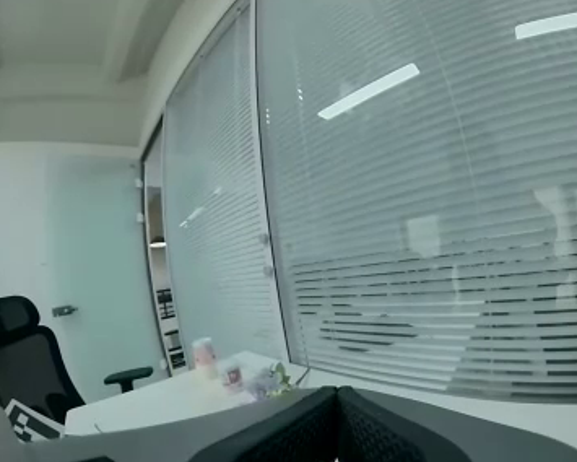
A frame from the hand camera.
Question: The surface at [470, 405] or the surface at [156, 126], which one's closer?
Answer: surface at [470, 405]

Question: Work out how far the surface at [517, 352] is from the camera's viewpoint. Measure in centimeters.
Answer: 25.9

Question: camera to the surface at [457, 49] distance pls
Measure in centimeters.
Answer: 34.1

